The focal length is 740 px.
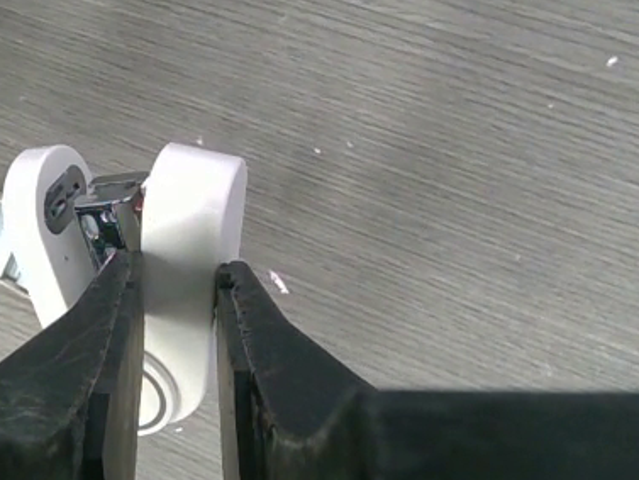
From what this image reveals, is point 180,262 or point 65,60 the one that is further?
point 65,60

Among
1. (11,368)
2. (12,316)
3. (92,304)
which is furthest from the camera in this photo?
(12,316)

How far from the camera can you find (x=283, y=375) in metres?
0.09

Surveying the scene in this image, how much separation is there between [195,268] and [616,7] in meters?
0.20

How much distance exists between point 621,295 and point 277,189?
0.402 feet

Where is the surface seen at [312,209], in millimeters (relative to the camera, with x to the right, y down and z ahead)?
(-4, -12, 276)

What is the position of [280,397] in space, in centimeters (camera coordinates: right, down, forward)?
(-0.4, 1.6, 7.8)

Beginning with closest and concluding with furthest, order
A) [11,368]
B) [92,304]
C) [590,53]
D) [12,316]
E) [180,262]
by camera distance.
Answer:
1. [11,368]
2. [92,304]
3. [180,262]
4. [590,53]
5. [12,316]

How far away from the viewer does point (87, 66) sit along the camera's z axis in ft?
0.92

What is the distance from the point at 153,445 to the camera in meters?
0.29

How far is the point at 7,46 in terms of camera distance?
0.923 feet

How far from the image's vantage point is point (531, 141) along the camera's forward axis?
268 millimetres

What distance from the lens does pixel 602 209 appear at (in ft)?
0.88

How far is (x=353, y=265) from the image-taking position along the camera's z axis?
276 mm

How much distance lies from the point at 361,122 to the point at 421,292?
2.55 inches

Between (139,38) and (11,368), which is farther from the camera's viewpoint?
(139,38)

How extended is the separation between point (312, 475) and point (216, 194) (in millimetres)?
92

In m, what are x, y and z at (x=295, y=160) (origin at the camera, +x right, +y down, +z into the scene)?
(-0.010, -0.030, 0.275)

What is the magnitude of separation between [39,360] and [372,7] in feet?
0.70

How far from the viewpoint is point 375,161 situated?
27.3 cm

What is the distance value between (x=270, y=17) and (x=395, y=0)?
0.05 m

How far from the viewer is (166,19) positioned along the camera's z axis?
27.5 centimetres

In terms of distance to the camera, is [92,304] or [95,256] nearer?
[92,304]
